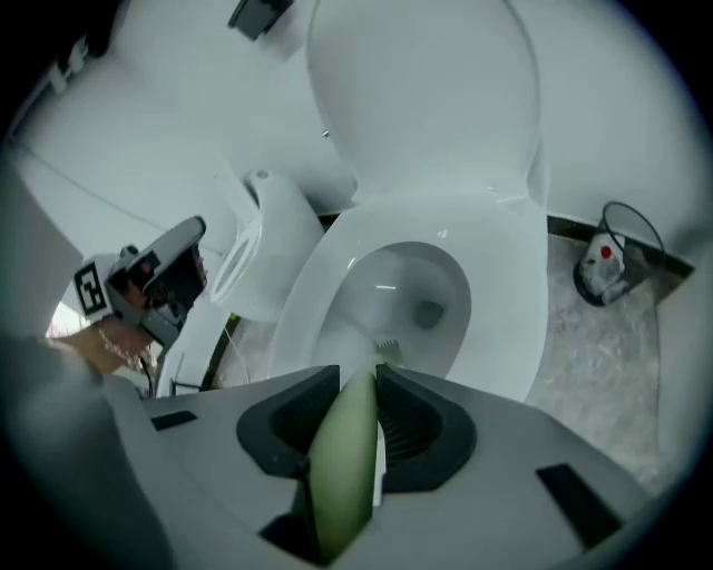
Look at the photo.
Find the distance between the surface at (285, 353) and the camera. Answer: 0.240 m
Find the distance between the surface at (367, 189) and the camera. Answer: 0.330 m
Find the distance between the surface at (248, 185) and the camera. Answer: 0.551 m
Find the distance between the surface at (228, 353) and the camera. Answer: 1.130 m
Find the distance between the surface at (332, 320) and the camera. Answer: 0.293 m
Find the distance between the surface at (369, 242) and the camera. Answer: 0.291 m
